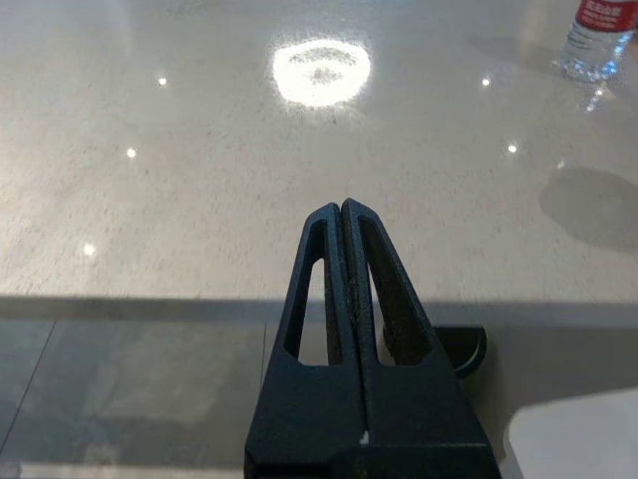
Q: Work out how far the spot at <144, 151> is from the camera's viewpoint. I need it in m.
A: 0.479
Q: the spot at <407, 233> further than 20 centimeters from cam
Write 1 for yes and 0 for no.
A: 1
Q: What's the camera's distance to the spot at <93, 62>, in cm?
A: 59.7
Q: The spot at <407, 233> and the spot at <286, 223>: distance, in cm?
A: 10.6
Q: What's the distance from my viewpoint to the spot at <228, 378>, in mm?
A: 1188
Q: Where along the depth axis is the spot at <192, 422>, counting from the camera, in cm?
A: 111.4
